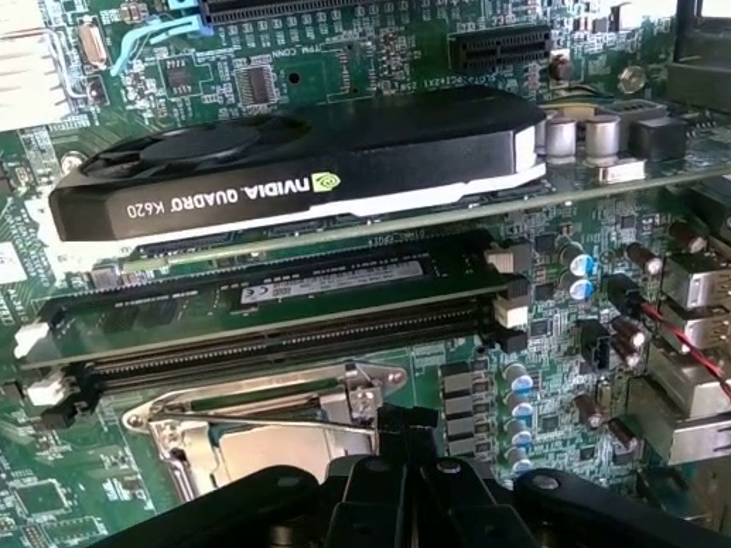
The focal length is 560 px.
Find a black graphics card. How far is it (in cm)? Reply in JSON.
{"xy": [393, 153], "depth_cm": 9.6}
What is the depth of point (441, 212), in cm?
10.1
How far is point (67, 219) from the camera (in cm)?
9.8
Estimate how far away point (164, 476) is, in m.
0.213
